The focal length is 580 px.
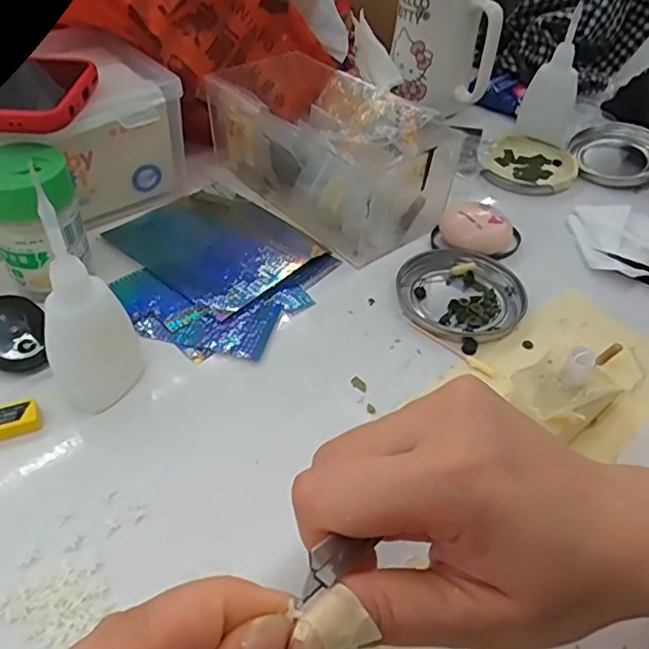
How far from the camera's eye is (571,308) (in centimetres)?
36.4

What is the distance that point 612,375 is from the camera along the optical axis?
286mm

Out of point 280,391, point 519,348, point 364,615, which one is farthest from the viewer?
point 519,348

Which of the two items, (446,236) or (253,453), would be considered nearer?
(253,453)

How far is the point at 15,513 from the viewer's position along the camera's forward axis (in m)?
0.256

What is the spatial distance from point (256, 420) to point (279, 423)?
0.012 meters

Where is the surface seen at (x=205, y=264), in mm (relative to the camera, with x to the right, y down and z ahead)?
(-78, -39, 378)

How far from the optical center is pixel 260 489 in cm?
26.9

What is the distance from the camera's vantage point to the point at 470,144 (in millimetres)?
495

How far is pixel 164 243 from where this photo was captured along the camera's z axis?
39.3 centimetres

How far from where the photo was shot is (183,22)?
394 millimetres

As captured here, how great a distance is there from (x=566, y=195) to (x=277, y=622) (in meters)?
0.414

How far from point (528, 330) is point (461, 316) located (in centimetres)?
4.0

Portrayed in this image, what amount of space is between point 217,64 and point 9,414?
284 mm

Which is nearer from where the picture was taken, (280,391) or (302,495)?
(302,495)

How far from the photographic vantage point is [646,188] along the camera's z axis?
0.474 m

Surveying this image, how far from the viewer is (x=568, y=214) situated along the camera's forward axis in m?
0.439

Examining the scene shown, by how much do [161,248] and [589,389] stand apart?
10.75 inches

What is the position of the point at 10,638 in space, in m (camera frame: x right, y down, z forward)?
(-0.119, 0.119, 0.220)

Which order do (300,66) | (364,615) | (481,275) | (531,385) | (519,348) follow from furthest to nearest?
1. (300,66)
2. (481,275)
3. (519,348)
4. (531,385)
5. (364,615)

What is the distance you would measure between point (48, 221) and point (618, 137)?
47.9cm

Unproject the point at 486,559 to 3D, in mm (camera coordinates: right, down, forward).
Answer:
(45, 65, 160)

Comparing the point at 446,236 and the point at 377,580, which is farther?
the point at 446,236
